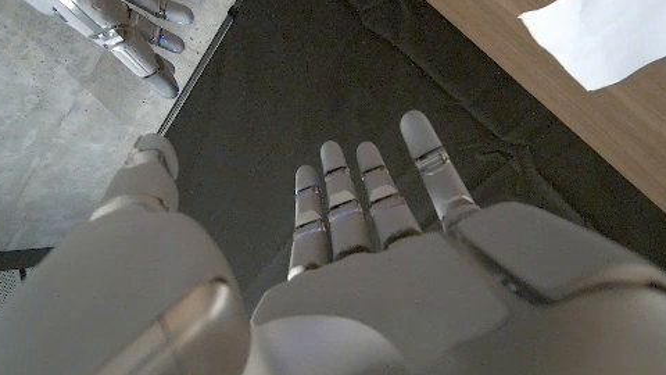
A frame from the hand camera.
1. Give me the range from the camera to the surface at (613, 232). Roughly is fine.
45 cm
2. So how far away from us is the surface at (283, 257) in this picture? Roughly is fine.
69 cm
3. Let me know the depth of the surface at (615, 89). Roughly is fine.
33 cm
4. In this picture, how far from the camera is the surface at (634, 93)? Roughly is fine.
31 cm
